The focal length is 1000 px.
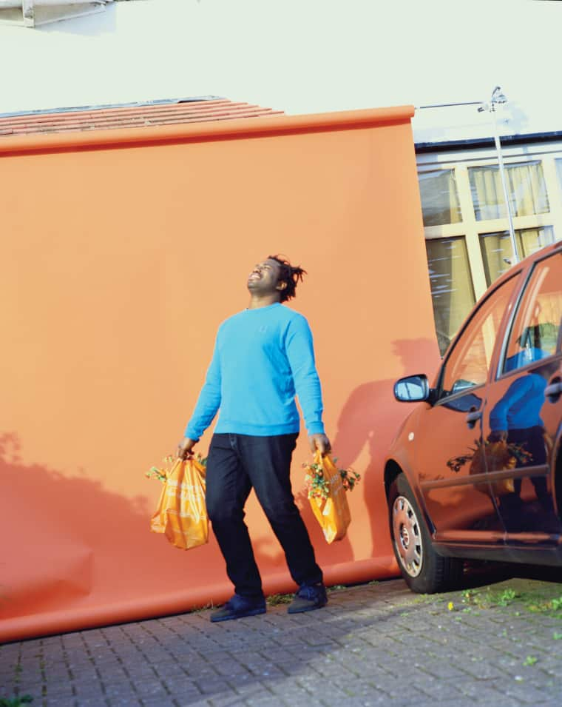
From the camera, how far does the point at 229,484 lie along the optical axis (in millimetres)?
5840

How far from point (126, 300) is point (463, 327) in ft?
9.03

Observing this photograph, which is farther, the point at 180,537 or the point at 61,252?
the point at 61,252

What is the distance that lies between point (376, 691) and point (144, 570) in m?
3.34

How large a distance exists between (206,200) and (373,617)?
140 inches

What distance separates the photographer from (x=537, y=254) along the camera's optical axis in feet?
15.4

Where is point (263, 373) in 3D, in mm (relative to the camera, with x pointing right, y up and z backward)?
(-101, -116, -5840)

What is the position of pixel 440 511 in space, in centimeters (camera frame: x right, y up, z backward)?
(84, -83, -530)

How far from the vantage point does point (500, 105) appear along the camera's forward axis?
9.29m

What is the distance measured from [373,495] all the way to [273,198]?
7.73ft

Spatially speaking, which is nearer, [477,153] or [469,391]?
[469,391]

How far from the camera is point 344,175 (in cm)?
771

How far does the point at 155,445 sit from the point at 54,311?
121 cm

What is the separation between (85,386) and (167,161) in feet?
6.04

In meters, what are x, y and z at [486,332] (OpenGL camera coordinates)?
(1.11, 0.11, -5.42)

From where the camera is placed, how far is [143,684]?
14.0 feet

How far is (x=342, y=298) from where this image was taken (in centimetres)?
745

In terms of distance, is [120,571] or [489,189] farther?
[489,189]

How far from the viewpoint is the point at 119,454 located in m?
6.95

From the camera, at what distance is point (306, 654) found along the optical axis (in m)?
4.48

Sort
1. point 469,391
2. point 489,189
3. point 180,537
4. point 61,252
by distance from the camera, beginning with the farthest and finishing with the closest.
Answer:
point 489,189 → point 61,252 → point 180,537 → point 469,391

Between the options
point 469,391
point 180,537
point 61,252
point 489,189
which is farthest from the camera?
point 489,189

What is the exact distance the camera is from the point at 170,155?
24.9 ft
